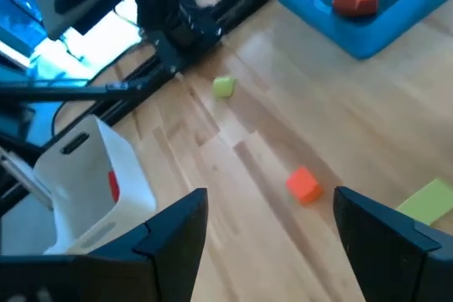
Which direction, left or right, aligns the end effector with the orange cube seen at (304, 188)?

right

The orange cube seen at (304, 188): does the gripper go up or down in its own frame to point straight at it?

down

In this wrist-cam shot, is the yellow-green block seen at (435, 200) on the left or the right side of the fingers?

right

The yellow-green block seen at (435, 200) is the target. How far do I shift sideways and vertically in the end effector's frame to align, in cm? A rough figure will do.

17 right; 8 down

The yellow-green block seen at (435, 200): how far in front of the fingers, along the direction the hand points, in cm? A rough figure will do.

14

